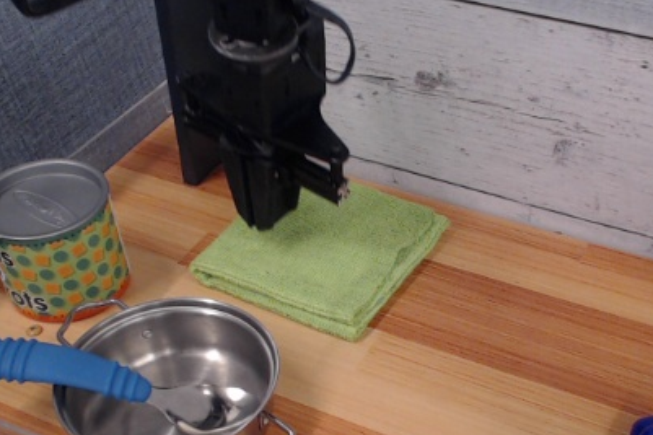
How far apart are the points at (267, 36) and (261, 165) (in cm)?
6.9
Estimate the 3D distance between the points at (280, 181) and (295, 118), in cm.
3.2
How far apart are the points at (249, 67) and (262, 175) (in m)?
0.059
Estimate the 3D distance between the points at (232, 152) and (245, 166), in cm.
1.2
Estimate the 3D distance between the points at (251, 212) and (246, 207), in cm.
0.7
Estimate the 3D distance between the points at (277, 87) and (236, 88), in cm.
2.1
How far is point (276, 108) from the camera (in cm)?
46.8
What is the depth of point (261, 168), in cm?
49.0
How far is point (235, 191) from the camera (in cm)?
51.9
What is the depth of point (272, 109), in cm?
46.7
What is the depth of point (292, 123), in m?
0.480
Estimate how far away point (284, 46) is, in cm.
44.3
